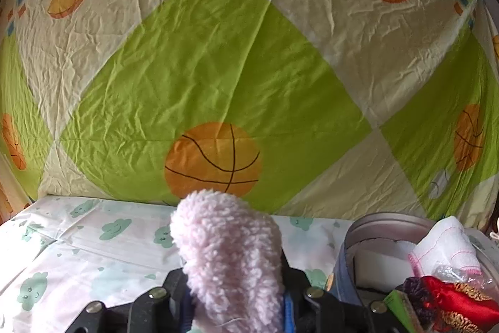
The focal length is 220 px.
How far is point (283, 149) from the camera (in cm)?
30.3
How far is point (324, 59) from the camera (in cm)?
23.3
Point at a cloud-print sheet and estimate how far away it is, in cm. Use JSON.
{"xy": [65, 253], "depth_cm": 23.6}
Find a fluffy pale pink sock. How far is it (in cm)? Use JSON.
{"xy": [229, 245], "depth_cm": 9.1}
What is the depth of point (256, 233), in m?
0.098
